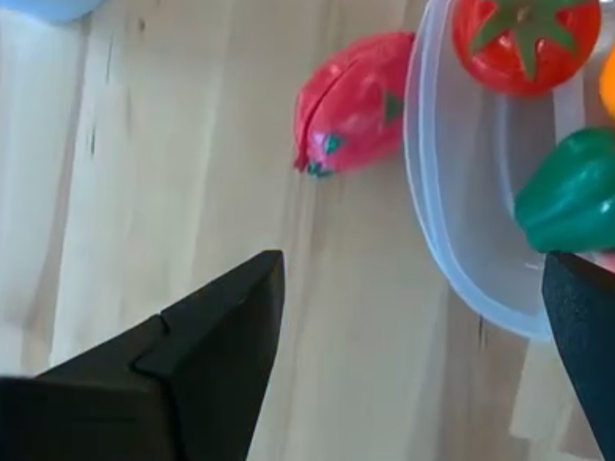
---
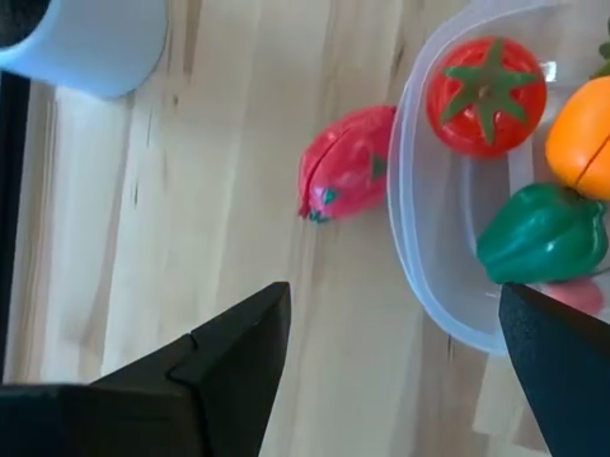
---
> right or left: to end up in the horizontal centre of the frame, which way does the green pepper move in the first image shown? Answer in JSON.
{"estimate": "left"}
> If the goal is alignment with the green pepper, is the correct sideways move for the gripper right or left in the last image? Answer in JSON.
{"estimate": "right"}
